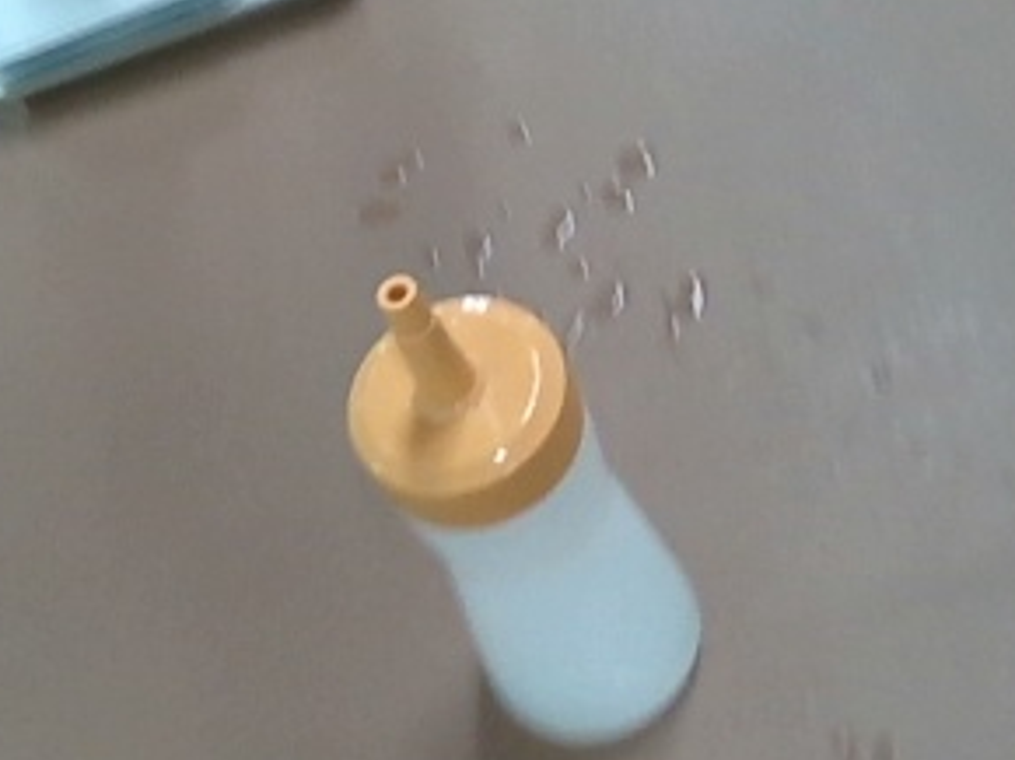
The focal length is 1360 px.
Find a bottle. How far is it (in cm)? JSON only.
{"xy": [467, 422], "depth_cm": 30.4}
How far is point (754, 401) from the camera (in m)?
0.463
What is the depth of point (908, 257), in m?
0.469
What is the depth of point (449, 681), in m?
0.452
